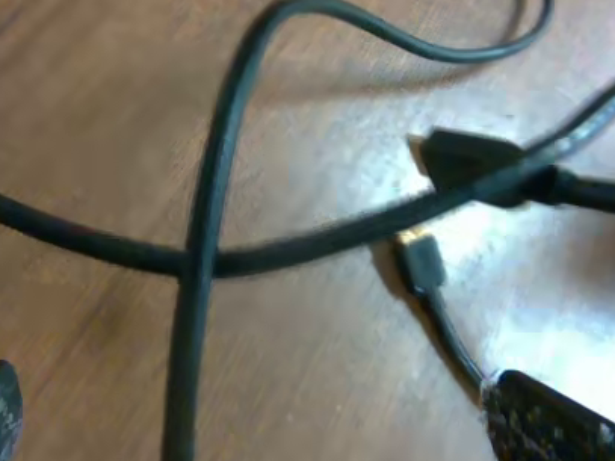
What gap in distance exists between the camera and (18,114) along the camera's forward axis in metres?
0.146

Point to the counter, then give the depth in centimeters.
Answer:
[8,68], 14.7 centimeters

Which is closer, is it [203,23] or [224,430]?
[224,430]

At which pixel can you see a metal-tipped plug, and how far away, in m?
(423, 260), 0.189 m

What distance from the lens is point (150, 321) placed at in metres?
0.149

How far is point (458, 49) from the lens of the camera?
0.750 feet

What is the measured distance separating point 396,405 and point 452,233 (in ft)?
0.234

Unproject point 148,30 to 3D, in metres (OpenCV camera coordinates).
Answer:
(-0.057, -0.072, 0.170)

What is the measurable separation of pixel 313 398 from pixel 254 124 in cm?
9.8

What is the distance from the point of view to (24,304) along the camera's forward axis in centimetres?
13.5

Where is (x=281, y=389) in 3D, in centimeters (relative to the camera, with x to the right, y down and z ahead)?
(-0.9, 5.2, 16.1)

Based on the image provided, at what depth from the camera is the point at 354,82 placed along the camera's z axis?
20.1 cm

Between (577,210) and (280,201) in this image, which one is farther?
(577,210)

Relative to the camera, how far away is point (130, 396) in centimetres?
14.2

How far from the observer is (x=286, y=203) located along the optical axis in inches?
6.93

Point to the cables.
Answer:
(83, 233)

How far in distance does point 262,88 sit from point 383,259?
7.8 centimetres

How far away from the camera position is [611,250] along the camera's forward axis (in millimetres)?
238
